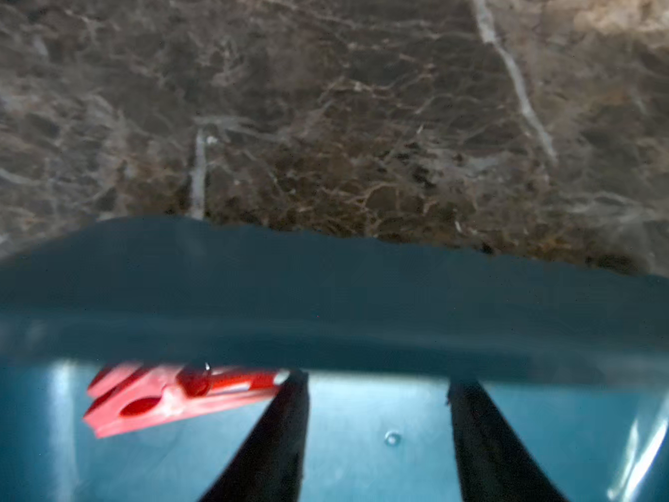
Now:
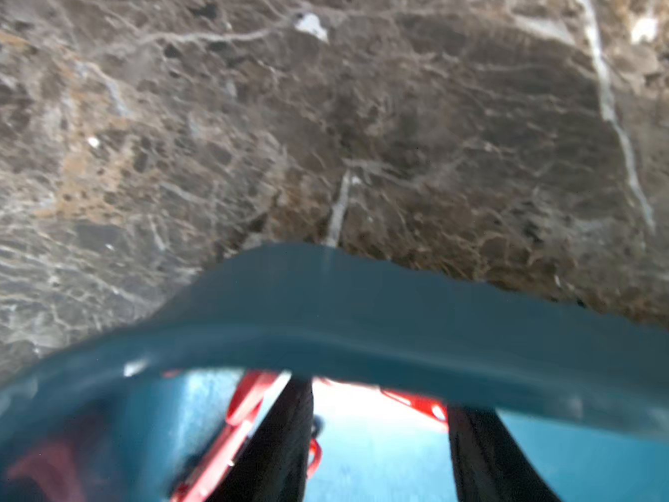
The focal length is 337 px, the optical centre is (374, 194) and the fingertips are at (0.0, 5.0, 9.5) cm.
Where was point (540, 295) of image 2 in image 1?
[440, 244]
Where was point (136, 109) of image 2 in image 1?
out of view
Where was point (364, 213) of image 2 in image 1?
[229, 176]
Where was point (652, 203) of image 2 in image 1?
[550, 131]
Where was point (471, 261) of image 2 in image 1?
[359, 216]
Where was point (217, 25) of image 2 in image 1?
out of view
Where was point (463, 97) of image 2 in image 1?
[320, 31]
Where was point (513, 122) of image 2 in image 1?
[381, 55]
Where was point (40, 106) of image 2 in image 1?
out of view
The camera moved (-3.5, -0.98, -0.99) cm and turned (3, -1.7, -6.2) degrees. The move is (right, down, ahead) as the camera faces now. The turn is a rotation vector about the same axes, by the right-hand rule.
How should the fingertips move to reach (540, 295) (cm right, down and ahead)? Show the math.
Same point in image 1: (440, 244)
Lens distortion: small
With the camera's turn undone = (440, 244) rotated by (-3, 1.7, 6.2) degrees = (444, 270)
Parallax in x = 444 - 540 = -96 px
Pixels from centre = 444 - 374 = 70 px
Depth = (focal length * move right - pixels from centre * move ahead) / parallax = (337 * (-3.5) - 70 * (-0.99)) / (-96) = (-1179.5 - (-69.3)) / (-96) = -1110.2 / (-96) = 11.6 cm
Right of the camera ~ 5.7 cm
Down from the camera ~ 3.3 cm
Offset = (right, down, depth) - fingertips = (5.7, 3.3, 11.6) - (0.0, 5.0, 9.5) = (5.7, -1.7, 2.1) cm
Between the fingers? no
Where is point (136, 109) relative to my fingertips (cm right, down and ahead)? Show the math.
Same point in image 1: out of view, so can't triangulate
Depth by eye ~ 9.6 cm
Right of the camera = (x - centre x) * depth / focal length = (136 - 374) * 9.6 / 337 = -6.8 cm
Down from the camera = (y - centre y) * depth / focal length = (109 - 194) * 9.6 / 337 = -2.4 cm
Offset = (right, down, depth) - fingertips = (-6.8, -2.4, 9.6) - (0.0, 5.0, 9.5) = (-6.8, -7.4, 0.1) cm
Between the fingers? no
